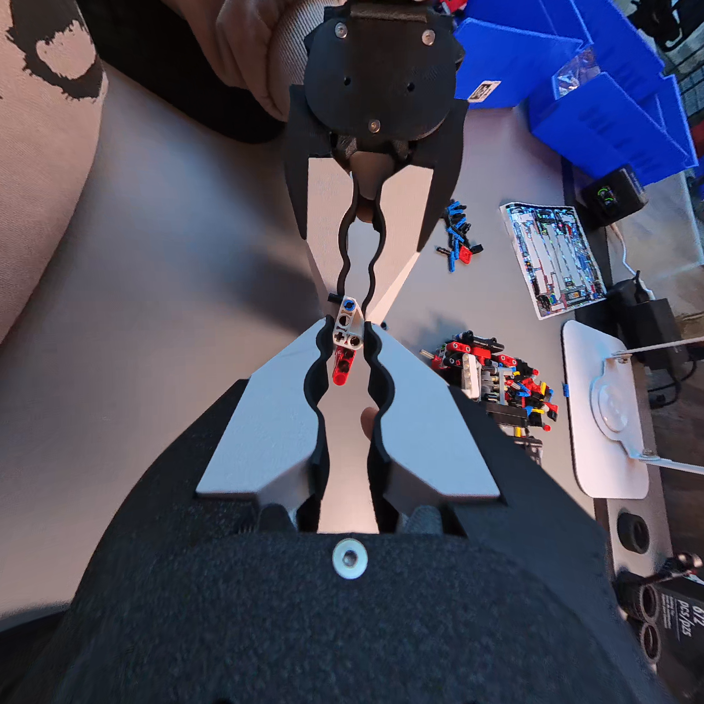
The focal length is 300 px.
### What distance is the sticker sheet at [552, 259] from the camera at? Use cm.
Approximately 42 cm.

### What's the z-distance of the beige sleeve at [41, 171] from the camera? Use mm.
157 mm, roughly.

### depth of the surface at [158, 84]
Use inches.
Its depth is about 9 in.

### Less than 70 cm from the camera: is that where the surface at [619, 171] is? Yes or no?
Yes

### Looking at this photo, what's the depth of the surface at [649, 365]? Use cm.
The surface at [649, 365] sits about 44 cm away.

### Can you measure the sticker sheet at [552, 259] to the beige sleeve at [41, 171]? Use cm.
I'd say 52 cm.

